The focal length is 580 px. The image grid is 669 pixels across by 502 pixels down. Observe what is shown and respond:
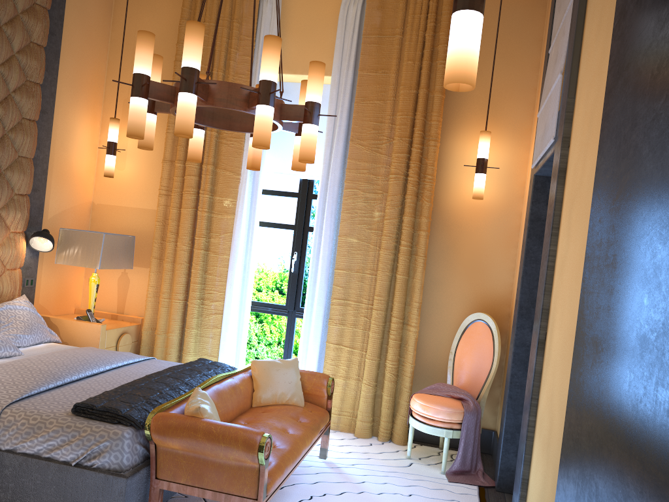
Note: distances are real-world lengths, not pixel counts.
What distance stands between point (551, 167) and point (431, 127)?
52.3 inches

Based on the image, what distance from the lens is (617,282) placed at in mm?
898

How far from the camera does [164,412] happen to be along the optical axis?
112 inches

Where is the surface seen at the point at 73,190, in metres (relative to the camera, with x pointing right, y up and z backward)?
(-2.35, 0.65, -5.22)

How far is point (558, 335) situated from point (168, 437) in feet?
6.11

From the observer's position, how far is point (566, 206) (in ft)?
9.01

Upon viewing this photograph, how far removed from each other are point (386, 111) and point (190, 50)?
2371mm

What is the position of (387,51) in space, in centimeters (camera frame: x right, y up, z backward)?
(44, 175, -477)

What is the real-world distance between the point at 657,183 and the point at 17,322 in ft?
14.7

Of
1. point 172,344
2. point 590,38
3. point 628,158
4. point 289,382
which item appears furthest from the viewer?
point 172,344

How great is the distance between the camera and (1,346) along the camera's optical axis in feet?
12.4

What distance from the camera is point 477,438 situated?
421 centimetres

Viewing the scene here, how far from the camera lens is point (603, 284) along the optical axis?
0.98 metres

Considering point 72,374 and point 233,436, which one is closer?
point 233,436

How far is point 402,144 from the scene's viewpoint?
4.67 m

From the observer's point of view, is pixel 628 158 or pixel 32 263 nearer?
pixel 628 158

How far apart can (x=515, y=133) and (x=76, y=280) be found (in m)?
4.12

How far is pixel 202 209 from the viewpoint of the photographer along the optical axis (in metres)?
5.05

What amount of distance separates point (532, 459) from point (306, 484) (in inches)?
58.5

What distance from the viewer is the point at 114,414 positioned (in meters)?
2.85

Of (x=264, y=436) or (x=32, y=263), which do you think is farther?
(x=32, y=263)

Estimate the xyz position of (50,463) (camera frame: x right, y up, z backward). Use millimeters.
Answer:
(-1357, -958, -2769)

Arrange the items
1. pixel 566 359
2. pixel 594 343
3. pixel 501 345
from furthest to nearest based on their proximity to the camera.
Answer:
1. pixel 501 345
2. pixel 566 359
3. pixel 594 343
